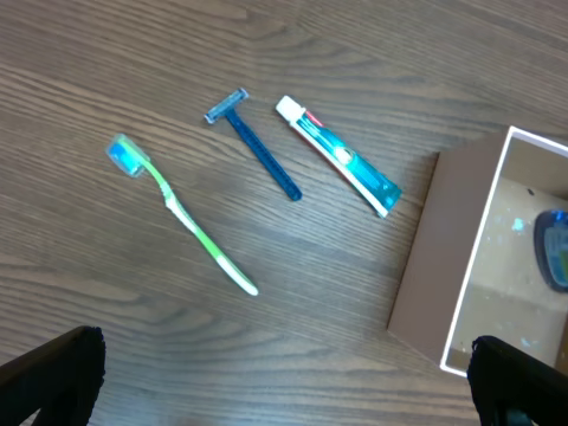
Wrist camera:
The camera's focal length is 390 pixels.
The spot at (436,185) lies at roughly 14 inches from the camera.
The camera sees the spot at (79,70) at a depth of 14 inches.
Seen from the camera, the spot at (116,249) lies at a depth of 14 inches.
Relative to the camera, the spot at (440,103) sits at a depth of 15 inches.
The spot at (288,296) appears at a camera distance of 14 inches.
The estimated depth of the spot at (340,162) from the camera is 14 inches.
